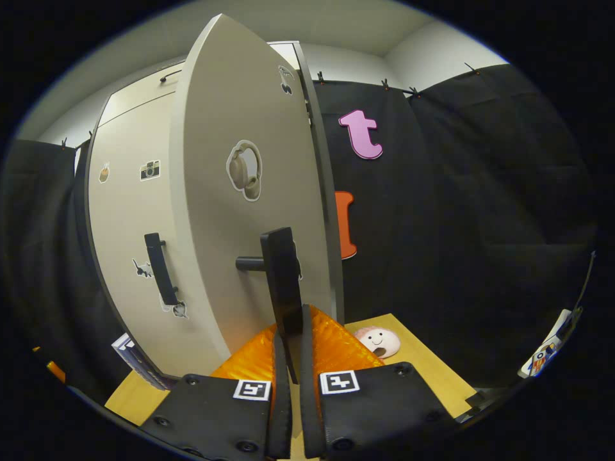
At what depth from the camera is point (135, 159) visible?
0.405 ft

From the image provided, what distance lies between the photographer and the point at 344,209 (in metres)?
0.358

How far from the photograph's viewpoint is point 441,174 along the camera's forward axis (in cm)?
36.9

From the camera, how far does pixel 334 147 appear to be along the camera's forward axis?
34.4 cm

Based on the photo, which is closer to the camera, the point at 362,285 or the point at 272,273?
the point at 272,273

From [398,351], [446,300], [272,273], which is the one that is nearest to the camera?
[272,273]

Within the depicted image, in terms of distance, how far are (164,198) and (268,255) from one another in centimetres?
11.0

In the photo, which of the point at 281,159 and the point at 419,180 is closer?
the point at 281,159

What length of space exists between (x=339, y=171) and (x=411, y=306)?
1.200ft

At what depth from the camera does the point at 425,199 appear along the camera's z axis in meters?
0.383

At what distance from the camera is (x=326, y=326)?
10.6cm

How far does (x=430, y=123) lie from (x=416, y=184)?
0.614 ft

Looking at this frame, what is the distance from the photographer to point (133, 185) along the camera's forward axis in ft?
0.417

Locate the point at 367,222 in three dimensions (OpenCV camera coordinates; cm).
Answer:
(11.1, -1.7, 36.8)

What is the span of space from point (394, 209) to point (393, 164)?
0.336 feet

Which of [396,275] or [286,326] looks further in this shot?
[396,275]

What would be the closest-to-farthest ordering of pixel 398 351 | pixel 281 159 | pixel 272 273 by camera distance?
1. pixel 272 273
2. pixel 281 159
3. pixel 398 351

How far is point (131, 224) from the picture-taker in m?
0.132

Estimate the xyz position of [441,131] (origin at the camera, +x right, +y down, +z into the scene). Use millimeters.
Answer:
(305, -250, 335)

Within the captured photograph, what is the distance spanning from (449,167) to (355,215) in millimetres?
254

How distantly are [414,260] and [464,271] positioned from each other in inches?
4.90

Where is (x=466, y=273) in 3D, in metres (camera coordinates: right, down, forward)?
(0.340, 0.099, 0.331)

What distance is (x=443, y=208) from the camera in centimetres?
37.7
